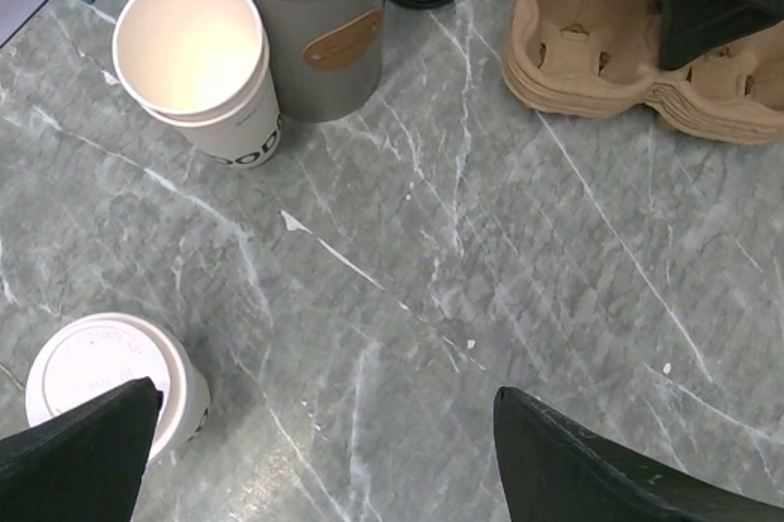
From the end effector fingertips to the cup at (191, 53) it is twenty-seven centimetres.
